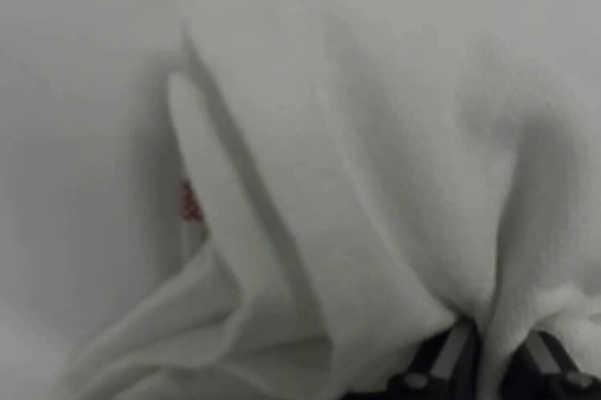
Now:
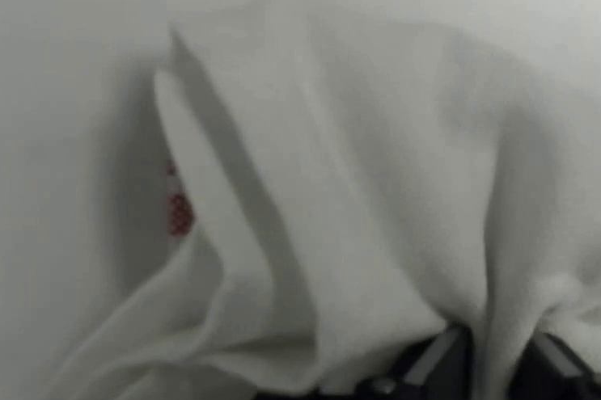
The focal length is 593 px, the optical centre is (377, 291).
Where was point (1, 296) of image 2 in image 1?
out of view
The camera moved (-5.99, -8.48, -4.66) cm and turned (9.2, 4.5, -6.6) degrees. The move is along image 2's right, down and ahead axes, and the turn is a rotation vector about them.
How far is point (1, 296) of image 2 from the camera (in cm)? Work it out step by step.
Same point in image 1: out of view, so can't triangulate
Depth ~ 13.4 cm
